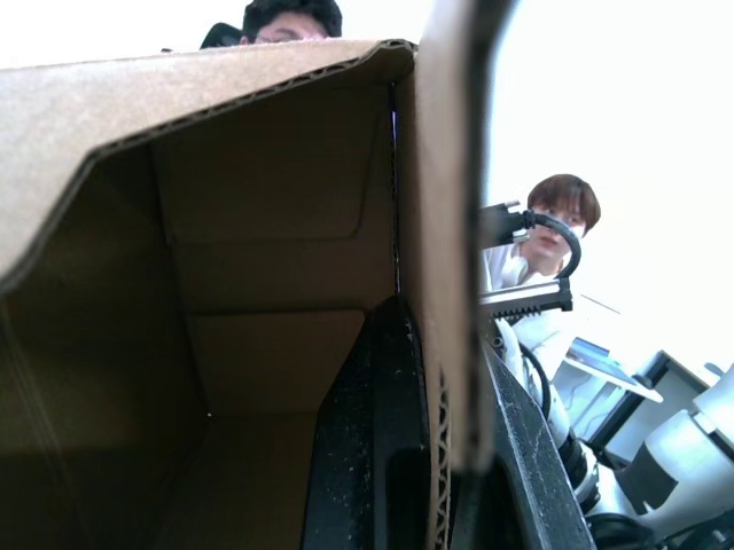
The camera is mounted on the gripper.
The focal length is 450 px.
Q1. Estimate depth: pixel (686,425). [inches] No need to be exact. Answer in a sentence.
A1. Seen from the camera, pixel (686,425) lies at a depth of 13 inches.

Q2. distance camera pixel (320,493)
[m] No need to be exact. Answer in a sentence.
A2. Pixel (320,493) appears at a camera distance of 0.06 meters.

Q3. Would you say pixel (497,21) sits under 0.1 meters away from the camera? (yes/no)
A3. yes

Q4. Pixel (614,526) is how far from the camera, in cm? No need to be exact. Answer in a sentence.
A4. From the lens, pixel (614,526) is about 33 centimeters away.

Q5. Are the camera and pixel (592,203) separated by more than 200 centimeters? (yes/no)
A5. no

